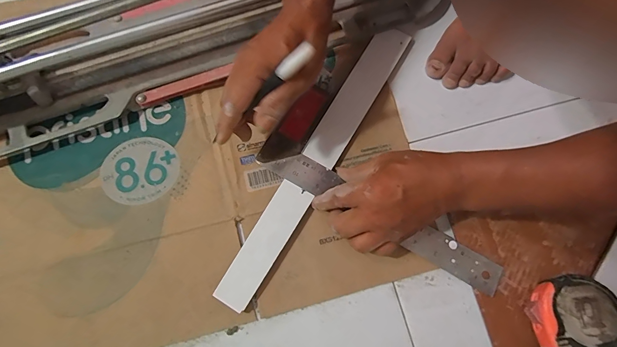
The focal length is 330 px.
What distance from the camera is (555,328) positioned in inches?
12.47

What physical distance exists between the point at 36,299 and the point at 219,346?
0.657ft

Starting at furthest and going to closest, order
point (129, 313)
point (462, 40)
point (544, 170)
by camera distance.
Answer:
point (462, 40), point (129, 313), point (544, 170)

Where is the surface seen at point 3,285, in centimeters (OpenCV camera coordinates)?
(-32.5, 11.9, 35.3)

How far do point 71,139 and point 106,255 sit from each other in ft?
0.49

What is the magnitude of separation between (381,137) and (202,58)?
0.24 metres

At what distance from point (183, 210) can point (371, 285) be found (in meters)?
0.23

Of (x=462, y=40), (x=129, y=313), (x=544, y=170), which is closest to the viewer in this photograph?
(x=544, y=170)

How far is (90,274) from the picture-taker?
36.2cm

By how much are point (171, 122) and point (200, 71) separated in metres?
0.07

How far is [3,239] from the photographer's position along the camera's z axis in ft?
1.21

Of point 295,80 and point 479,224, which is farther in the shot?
point 479,224

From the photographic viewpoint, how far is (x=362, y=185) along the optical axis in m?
0.32

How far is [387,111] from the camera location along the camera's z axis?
42.0 cm

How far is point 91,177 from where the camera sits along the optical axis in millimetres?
388

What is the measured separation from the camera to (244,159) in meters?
0.40

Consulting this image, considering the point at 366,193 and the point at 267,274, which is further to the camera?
the point at 267,274

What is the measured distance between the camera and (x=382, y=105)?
418 millimetres

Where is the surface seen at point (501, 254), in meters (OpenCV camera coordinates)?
(0.215, 0.091, 0.370)

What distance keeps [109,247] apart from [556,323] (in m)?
0.47

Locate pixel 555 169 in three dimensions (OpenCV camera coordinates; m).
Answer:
(0.201, -0.004, 0.270)

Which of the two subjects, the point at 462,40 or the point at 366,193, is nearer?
the point at 366,193

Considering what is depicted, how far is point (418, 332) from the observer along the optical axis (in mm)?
364
